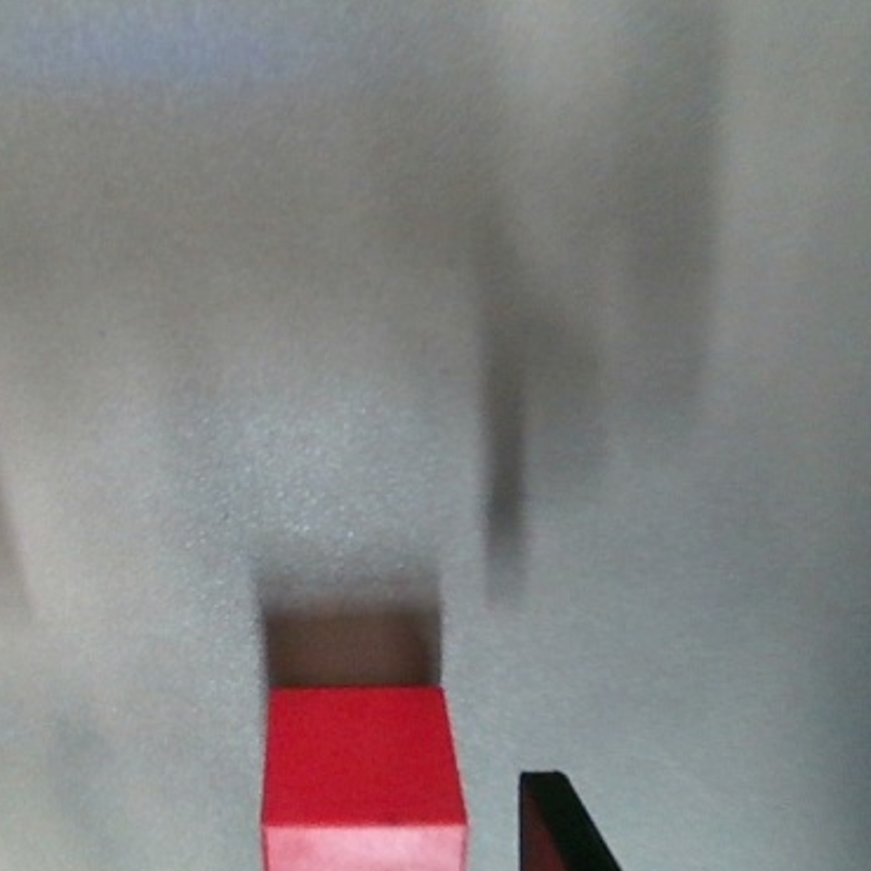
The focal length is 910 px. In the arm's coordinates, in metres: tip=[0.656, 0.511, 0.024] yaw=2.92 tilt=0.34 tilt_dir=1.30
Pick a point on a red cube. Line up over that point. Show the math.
Red cube: pixel (361, 855)
Spot straight below the gripper: (251, 789)
Offset right in the picture ≈ 0.019 m
Offset up in the picture ≈ 0.001 m
Picture right, in the arm's axes = (cos(yaw), sin(yaw)) = (cos(2.92), sin(2.92)) = (-0.976, 0.220)
Picture up, in the arm's axes = (-sin(yaw), cos(yaw)) = (-0.220, -0.976)
Move = offset right × picture right + offset up × picture up = 0.019 × (-0.976, 0.220) + 0.001 × (-0.220, -0.976) = (-0.019, 0.003) m
New position = tip + move = (0.656, 0.511) + (-0.019, 0.003) = (0.637, 0.514) m
Length of the move = √((-0.019)² + 0.003²) = 0.019 m
Lined up to begin with (within 0.02 m)? 0.019 < 0.02, so yes
